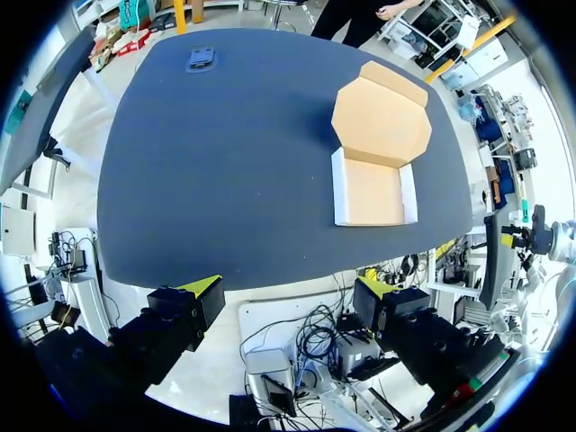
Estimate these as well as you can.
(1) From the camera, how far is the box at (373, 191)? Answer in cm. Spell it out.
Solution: thirty-eight centimetres
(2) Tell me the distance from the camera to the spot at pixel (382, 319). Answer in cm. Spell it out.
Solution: six centimetres
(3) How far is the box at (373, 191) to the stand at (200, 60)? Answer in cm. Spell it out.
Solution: fifty centimetres
